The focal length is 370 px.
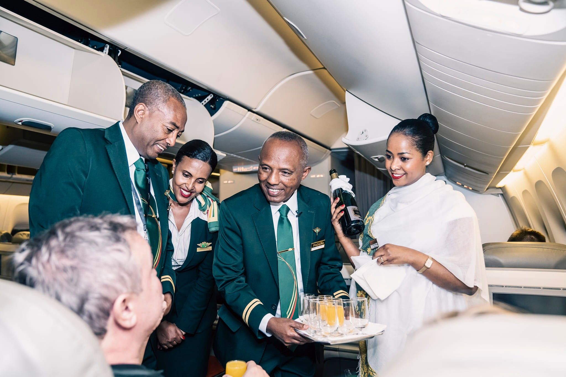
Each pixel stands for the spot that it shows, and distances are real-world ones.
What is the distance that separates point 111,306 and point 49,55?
8.08 ft

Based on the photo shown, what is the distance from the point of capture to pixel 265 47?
134 inches

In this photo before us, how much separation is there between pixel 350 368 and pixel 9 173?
4.01m

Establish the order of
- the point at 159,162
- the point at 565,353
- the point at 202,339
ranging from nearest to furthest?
the point at 565,353 → the point at 159,162 → the point at 202,339

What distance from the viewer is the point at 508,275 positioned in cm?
232

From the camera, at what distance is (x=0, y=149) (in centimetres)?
330

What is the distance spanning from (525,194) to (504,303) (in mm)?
3809

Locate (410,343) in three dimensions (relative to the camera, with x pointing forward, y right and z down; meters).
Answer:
(0.67, 0.23, 0.28)

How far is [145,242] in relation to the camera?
3.29 ft

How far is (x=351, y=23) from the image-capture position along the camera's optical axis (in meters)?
2.09

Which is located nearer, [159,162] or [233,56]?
[159,162]

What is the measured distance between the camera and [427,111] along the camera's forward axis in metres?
3.24

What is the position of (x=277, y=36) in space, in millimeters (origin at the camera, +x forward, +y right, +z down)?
(3287, -45, -1339)

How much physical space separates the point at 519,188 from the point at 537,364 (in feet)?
18.9

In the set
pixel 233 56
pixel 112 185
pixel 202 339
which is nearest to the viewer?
pixel 112 185

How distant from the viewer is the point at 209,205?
8.81ft

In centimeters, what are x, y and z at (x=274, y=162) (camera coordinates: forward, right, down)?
(198, -5, -14)

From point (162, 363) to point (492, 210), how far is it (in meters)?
6.46

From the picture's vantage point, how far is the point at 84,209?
63.3 inches

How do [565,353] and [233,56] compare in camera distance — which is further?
[233,56]

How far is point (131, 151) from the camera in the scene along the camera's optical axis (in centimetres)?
187

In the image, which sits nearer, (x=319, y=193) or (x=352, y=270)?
(x=319, y=193)

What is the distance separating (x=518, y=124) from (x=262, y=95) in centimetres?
243
